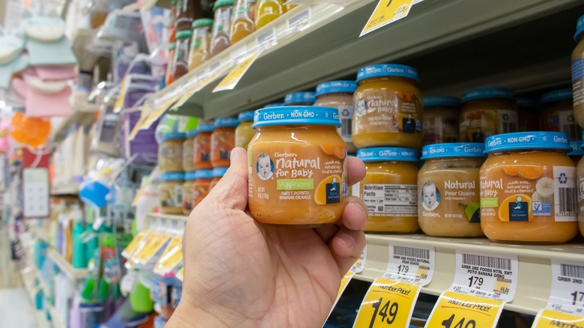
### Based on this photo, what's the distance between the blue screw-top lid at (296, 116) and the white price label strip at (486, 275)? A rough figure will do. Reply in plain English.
Just about 6 inches.

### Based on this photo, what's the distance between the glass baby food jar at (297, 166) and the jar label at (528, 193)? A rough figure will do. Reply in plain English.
Just about 6 inches.

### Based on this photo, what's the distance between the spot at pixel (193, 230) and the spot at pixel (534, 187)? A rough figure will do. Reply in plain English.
Just about 9 inches.

